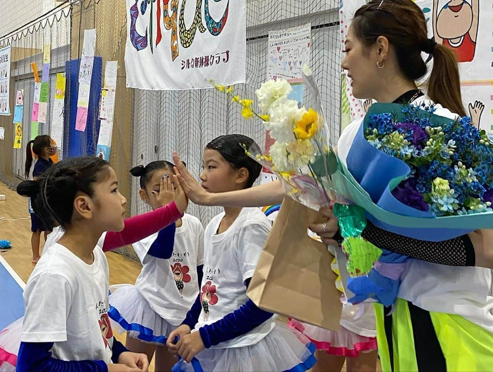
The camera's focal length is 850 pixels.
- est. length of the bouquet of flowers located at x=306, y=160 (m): 0.46
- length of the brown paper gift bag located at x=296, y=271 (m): 0.29
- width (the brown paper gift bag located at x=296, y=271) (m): 0.19
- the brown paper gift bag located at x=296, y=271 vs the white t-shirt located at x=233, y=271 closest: brown paper gift bag
